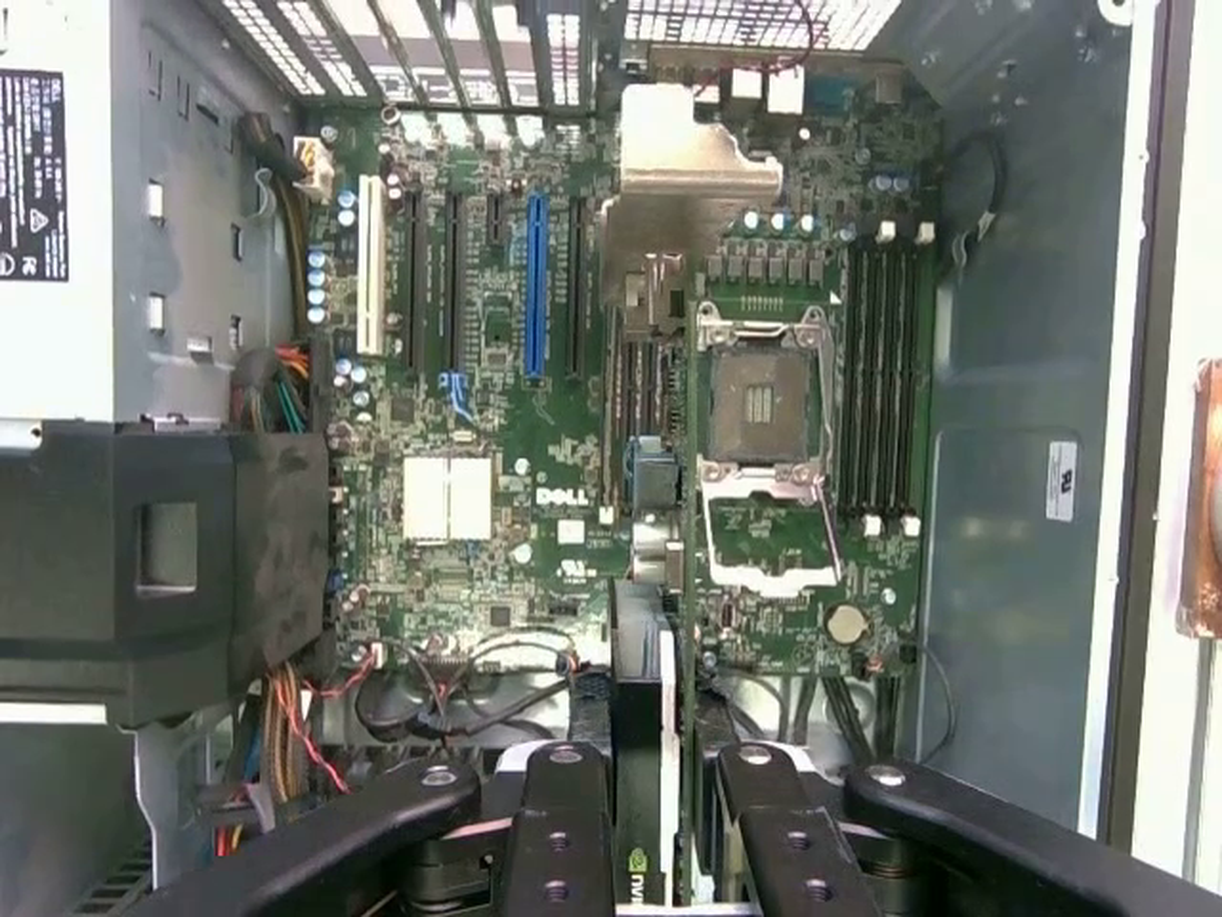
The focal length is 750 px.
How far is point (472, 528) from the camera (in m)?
0.38
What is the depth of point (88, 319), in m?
0.23
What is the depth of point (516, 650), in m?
0.39
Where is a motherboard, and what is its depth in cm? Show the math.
Pixel: (531, 440)
Opposite edges: (315, 367), (926, 377)
Size in pixels = √((926 - 315)² + (377 - 367)²) = 611 px
Physical size ≈ 31.0 cm
Depth = focal length × physical size / size in pixels = 750 × 31.0 / 611 = 38.1 cm
